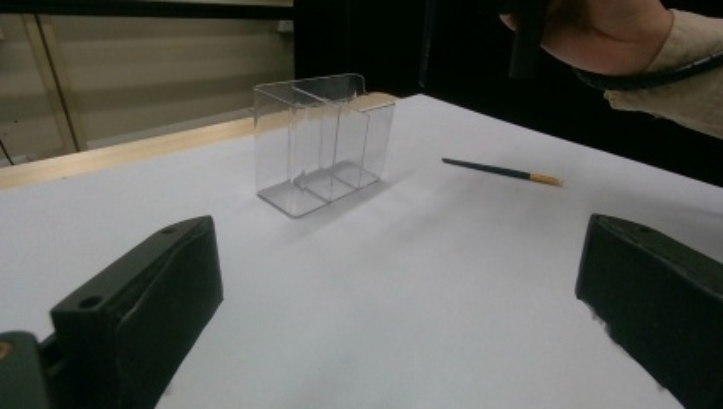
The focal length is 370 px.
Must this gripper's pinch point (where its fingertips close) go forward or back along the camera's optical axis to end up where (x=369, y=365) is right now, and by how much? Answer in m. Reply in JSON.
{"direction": "forward", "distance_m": 0.096}

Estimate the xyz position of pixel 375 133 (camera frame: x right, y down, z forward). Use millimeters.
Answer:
(13, -68, 358)

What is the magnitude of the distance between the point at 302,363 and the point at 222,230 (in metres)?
0.14

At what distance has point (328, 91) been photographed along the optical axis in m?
0.36

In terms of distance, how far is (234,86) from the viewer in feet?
5.44

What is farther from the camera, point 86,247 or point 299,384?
point 86,247

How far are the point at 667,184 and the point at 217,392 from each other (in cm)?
58.8

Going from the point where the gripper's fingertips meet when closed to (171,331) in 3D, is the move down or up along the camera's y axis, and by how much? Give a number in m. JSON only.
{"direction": "down", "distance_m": 0.017}

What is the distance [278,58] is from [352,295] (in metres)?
1.75

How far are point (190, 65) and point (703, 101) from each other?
158.4cm

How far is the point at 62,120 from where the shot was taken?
1213mm

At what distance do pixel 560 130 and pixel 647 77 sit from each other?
2.060ft

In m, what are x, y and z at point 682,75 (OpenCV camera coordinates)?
(0.257, -0.103, 0.295)

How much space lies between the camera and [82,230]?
0.907ft

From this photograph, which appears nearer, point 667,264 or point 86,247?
point 667,264

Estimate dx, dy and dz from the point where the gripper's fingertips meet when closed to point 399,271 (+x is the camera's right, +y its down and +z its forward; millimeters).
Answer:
(19, 44, 168)

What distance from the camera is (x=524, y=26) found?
0.32m

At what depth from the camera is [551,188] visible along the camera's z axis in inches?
17.42

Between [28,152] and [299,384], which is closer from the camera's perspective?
[299,384]

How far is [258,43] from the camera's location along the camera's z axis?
1.66 m

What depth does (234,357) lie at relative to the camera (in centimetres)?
20.3

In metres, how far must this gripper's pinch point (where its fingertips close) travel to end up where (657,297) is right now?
0.07

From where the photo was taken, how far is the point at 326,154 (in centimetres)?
31.6

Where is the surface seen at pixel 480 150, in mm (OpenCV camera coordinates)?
(165, -75, 519)

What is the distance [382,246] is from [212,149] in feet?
0.79

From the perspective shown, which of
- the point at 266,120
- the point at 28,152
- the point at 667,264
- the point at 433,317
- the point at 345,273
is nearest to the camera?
the point at 667,264

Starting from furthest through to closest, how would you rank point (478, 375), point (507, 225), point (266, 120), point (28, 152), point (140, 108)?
point (140, 108) > point (28, 152) > point (507, 225) > point (266, 120) > point (478, 375)
